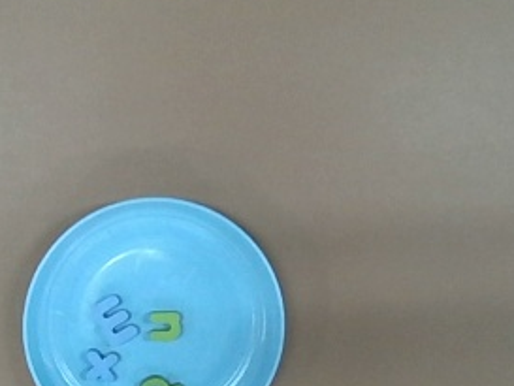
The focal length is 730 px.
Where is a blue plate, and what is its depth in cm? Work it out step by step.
Pixel: (151, 305)
Endpoints: (23, 326), (283, 326)
Size in the image = 283 − 23 = 260 px
True size ≈ 19.8 cm
Depth = focal length × true size ÷ size in the image = 730 × 19.8 ÷ 260 = 55.6 cm
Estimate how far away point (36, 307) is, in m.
0.554
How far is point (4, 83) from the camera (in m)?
0.561
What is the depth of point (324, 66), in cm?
58.2
